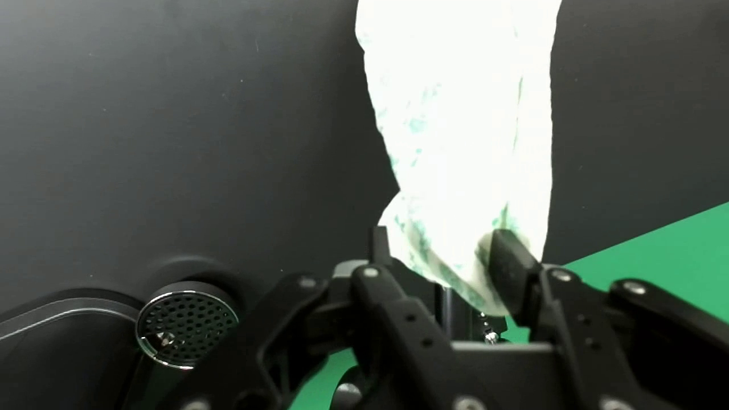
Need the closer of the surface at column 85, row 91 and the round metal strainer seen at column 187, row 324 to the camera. The surface at column 85, row 91
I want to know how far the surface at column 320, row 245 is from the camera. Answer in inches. 16.1 in
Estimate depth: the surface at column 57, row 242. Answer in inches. 14.1 in
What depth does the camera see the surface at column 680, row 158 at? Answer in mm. 455 mm
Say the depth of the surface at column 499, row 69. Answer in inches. 5.9 in
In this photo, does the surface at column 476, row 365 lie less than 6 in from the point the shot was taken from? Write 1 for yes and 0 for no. 1
